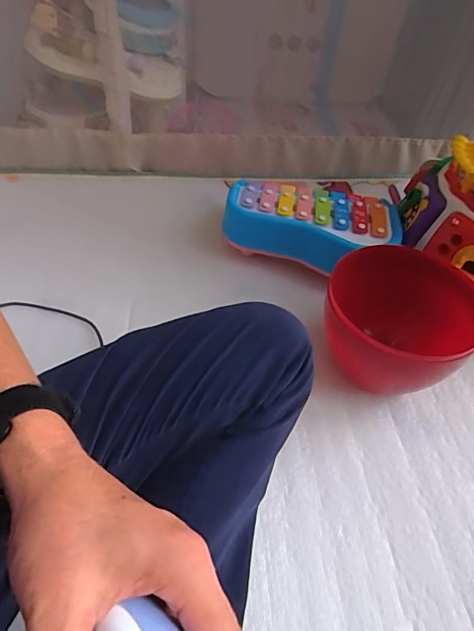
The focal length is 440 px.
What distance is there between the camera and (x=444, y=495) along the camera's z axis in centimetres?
54.8

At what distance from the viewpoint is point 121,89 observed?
0.808 metres

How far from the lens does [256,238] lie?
78.0cm

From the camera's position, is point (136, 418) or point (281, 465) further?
point (281, 465)

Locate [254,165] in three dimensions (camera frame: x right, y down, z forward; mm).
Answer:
(36, -319, 935)

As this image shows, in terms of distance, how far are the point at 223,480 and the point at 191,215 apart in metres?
0.594

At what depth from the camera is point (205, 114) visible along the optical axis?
3.875 ft

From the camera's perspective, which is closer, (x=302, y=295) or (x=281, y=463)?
(x=281, y=463)

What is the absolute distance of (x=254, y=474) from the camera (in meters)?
0.403

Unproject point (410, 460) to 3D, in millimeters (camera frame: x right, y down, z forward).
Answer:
(227, 190, 576)

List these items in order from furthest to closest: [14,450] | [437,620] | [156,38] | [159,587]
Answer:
[156,38]
[437,620]
[14,450]
[159,587]

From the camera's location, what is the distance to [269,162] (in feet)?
3.085

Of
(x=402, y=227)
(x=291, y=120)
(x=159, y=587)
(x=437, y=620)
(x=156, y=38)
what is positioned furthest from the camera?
(x=291, y=120)

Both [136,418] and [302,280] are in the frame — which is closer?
[136,418]

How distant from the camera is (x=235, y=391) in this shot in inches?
15.51

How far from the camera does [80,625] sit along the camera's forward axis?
0.611ft

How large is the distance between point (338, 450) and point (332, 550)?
0.402 feet

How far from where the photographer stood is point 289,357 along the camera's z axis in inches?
16.60

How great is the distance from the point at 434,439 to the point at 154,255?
1.995ft

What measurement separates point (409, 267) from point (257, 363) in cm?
33.1

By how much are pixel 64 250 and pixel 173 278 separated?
0.249 meters

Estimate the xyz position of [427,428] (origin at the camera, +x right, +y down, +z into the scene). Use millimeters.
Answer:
(264, 157, 611)

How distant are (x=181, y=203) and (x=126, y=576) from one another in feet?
2.537
